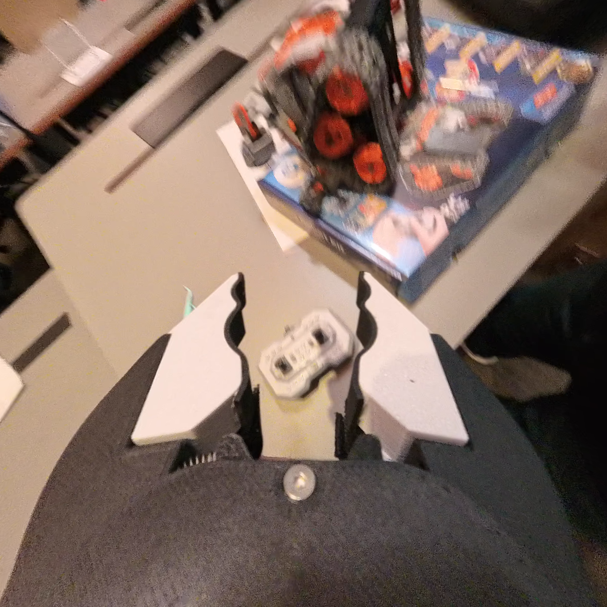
Input: What's the front-to-back distance from the small grey remote controller at (x=307, y=357) to the grey table at (x=159, y=246), relative to the camera? Answer in a sentence.
Output: Behind the small grey remote controller at (x=307, y=357), at a greater camera distance, sits the grey table at (x=159, y=246), by 14 cm.
Input: How far back from the lens is point (x=4, y=229)? Answer in a sentence.
Output: Point (x=4, y=229) lies at roughly 211 cm from the camera.
Input: Please give distance of the blue box at (x=428, y=209) from the small grey remote controller at (x=307, y=357). Answer in a sentence.
Output: The vector from the blue box at (x=428, y=209) to the small grey remote controller at (x=307, y=357) has a length of 19 cm.
Input: distance camera point (x=88, y=171)
Answer in a sentence.
Output: Point (x=88, y=171) sits 50 cm from the camera.
Input: Checking: how far is point (x=186, y=459) from my camera right now? Answer in a sentence.
Output: The camera is separated from point (x=186, y=459) by 6 cm.
